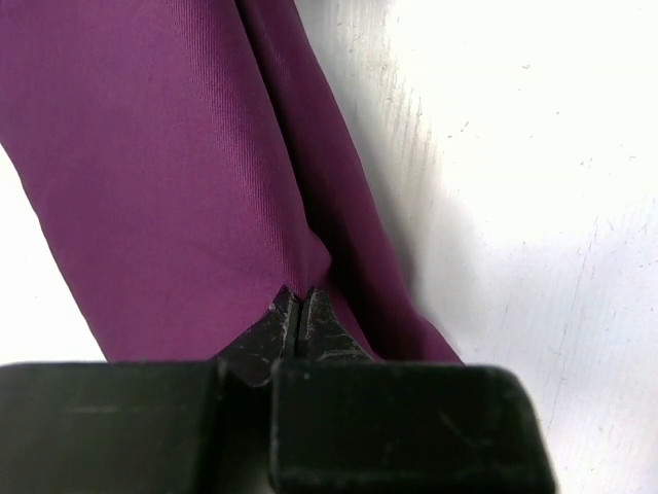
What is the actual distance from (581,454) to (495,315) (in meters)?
0.087

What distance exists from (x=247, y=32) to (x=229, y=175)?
58 millimetres

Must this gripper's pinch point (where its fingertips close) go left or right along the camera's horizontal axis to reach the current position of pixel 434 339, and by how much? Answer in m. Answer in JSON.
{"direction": "right", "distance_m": 0.063}

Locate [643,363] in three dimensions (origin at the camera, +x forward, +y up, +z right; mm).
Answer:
(185, -52, 149)

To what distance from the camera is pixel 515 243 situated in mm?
191

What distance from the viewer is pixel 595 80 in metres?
0.161

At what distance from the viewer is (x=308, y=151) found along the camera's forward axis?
0.173 meters

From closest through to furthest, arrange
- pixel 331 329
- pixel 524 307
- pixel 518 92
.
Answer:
pixel 331 329
pixel 518 92
pixel 524 307

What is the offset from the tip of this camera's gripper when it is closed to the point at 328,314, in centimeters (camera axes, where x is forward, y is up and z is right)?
(-3.8, -0.1, 0.7)

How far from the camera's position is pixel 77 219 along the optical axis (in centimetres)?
21.8

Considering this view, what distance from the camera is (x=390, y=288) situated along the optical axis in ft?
0.629

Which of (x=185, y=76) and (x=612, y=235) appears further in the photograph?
(x=612, y=235)

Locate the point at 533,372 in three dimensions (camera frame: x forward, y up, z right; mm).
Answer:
(205, -62, 109)

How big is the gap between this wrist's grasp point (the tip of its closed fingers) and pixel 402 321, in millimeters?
66

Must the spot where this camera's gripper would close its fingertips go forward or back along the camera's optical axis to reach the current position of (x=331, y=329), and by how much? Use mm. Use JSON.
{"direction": "back", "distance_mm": 50}

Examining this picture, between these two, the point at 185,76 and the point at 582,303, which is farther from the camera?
the point at 582,303

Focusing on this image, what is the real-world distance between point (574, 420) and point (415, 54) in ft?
0.648

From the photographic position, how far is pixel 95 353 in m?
0.343

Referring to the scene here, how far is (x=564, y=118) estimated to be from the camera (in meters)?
0.169

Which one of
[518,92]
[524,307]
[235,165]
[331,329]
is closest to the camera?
[331,329]

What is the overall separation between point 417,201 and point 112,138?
0.496 ft

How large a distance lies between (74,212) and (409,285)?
7.32 inches

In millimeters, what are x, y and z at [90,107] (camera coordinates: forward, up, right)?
(192, 69, -111)

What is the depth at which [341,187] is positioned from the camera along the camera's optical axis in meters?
0.180

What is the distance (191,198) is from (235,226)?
0.027 metres

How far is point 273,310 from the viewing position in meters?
0.116
